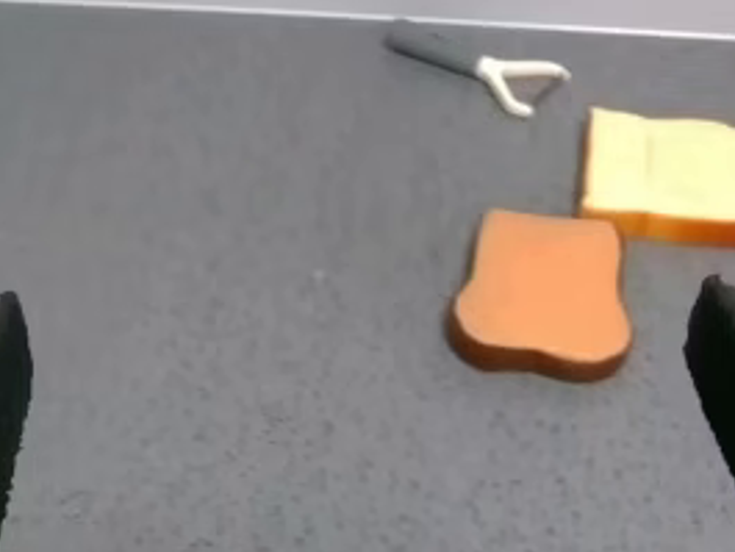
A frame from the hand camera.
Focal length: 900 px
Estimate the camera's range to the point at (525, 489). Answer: 0.445 m
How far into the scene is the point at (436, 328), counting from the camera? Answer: 0.519 m
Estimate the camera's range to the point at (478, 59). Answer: 0.694 m
